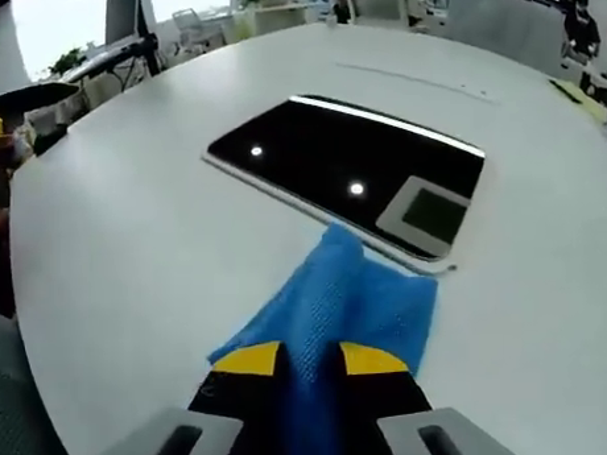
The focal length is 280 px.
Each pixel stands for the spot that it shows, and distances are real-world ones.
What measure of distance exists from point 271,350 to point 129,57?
801mm

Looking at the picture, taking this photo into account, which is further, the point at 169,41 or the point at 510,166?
the point at 169,41

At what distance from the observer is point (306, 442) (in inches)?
3.03

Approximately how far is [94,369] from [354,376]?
15.3 cm

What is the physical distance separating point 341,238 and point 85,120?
2.077 feet

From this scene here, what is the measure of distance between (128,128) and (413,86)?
1.422 ft

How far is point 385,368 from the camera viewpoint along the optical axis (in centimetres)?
8.1

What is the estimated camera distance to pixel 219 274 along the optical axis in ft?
0.534

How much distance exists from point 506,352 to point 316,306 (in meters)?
0.113

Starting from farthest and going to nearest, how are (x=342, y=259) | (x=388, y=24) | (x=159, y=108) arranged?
(x=388, y=24) → (x=159, y=108) → (x=342, y=259)

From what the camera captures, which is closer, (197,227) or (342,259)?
(342,259)

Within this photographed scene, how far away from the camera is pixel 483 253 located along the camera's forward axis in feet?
0.511

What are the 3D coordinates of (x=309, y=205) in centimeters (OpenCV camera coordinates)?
(0.4, -1.5, 19.1)

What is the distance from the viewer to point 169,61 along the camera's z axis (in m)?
3.428

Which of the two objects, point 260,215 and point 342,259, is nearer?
point 342,259

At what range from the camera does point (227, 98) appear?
361mm

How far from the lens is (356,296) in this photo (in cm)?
13.2

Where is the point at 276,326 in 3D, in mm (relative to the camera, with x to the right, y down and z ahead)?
(-12, 46, 123)

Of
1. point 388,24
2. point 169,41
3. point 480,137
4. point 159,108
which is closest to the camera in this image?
point 480,137

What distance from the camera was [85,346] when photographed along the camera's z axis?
127 millimetres

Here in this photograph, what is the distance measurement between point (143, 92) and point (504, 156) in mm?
641

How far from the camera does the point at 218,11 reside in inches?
140.15

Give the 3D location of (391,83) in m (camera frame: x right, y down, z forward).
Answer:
(0.131, -0.211, 0.358)
